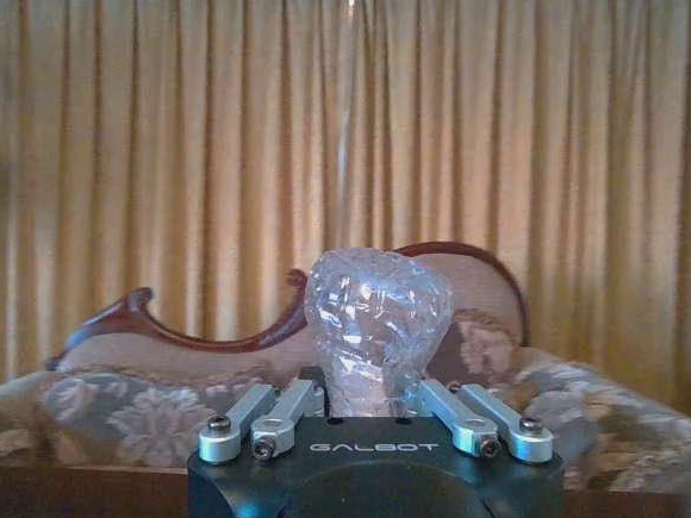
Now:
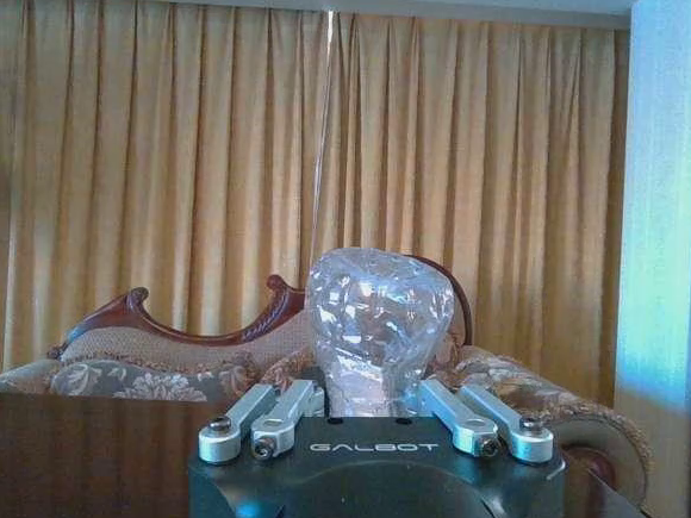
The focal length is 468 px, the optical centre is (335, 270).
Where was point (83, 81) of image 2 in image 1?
[81, 61]
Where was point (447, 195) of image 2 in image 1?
[490, 173]
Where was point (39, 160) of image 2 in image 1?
[37, 150]
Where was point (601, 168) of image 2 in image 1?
[673, 134]
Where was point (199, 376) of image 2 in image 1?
[210, 391]
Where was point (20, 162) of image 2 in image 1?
[17, 153]
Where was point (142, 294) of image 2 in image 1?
[145, 296]
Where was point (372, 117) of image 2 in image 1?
[402, 86]
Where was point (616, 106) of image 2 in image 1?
out of view
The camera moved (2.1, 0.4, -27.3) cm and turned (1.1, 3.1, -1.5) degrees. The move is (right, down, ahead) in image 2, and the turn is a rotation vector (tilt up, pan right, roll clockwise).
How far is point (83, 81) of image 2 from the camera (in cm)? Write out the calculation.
Same point in image 1: (81, 61)
Lens distortion: small
Corrected for the turn = (81, 61) rotated by (-1.1, -3.1, 1.5) degrees = (55, 58)
Parallax in x = 55 - 83 = -28 px
Pixels from centre = 55 - 335 = -280 px
Depth = (focal length * move right - pixels from centre * move ahead) / parallax = (468 * 2.1 - (-280) * (-27.3)) / (-28) = (982.8 - 7644) / (-28) = -6661.2 / (-28) = 237.9 cm
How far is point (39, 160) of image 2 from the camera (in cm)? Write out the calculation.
Same point in image 1: (37, 150)
Lens distortion: small
Corrected for the turn = (37, 150) rotated by (-1.1, -3.1, 1.5) degrees = (5, 147)
Parallax in x = 5 - 39 = -34 px
Pixels from centre = 5 - 335 = -330 px
Depth = (focal length * move right - pixels from centre * move ahead) / parallax = (468 * 2.1 - (-330) * (-27.3)) / (-34) = (982.8 - 9009) / (-34) = -8026.2 / (-34) = 236.1 cm
